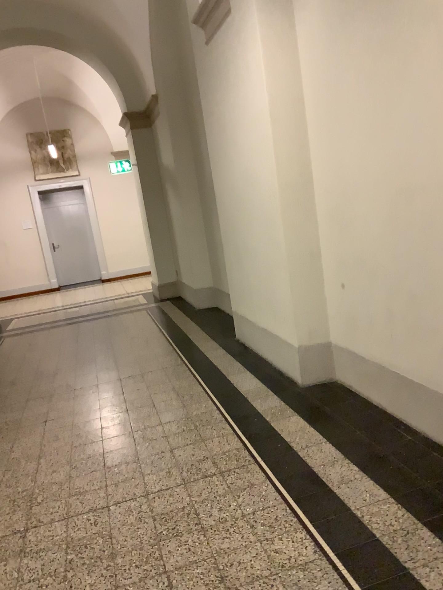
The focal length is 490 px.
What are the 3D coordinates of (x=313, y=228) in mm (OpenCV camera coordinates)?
(674, -436, 3547)

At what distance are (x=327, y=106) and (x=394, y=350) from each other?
5.07ft

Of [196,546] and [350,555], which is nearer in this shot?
[350,555]

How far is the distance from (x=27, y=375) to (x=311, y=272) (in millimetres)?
3077

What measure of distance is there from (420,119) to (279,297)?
174cm

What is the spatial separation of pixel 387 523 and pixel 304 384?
159 cm

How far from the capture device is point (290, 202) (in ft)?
11.3

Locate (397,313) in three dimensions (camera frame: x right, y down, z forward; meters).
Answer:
(1.00, 0.14, 2.78)

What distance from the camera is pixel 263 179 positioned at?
3648mm

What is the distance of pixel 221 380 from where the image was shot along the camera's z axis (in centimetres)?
397

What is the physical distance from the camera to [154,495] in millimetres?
2496

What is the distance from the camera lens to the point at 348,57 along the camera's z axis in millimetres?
2727

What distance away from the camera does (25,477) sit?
2898mm

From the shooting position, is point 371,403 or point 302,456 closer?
point 302,456

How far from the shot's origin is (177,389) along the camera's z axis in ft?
12.8

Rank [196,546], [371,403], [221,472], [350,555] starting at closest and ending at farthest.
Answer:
[350,555] < [196,546] < [221,472] < [371,403]

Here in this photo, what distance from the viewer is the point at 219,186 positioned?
15.8 feet

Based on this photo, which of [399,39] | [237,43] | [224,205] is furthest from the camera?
[224,205]

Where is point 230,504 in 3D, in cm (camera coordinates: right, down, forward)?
(5, 102, 232)

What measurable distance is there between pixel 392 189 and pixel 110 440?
7.52ft

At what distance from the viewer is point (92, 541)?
2215mm

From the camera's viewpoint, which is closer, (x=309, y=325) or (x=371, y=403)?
(x=371, y=403)

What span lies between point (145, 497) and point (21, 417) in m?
1.80
